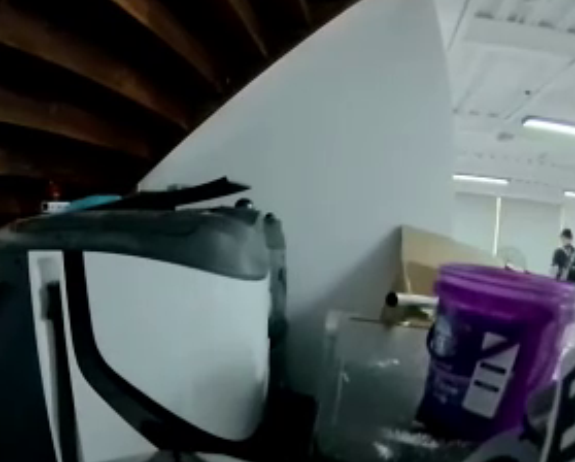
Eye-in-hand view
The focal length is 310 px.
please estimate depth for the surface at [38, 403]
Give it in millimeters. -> Around 363 millimeters.
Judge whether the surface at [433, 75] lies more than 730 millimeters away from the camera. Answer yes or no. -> yes
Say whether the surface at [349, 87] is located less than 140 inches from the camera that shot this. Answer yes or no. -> yes
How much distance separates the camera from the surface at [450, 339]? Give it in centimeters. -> That's 32 centimeters.
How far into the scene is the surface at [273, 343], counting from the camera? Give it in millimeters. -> Roughly 1254 millimeters.
